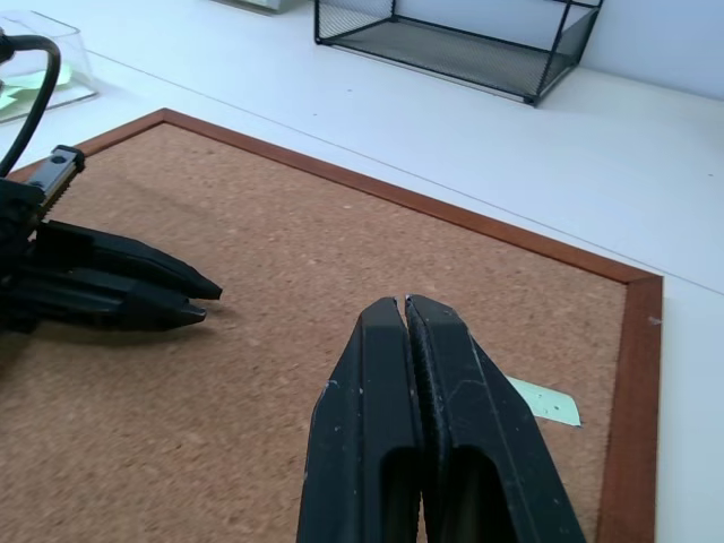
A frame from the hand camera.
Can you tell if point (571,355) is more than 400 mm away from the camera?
no

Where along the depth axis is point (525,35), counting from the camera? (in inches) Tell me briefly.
Point (525,35) sits 23.5 in from the camera.

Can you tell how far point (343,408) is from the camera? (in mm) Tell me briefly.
In this image, the depth of point (343,408) is roughly 64 mm.

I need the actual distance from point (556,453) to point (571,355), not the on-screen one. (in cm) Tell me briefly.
The estimated distance from point (571,355) to point (556,453) is 5.5 cm.

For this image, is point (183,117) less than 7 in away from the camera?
no

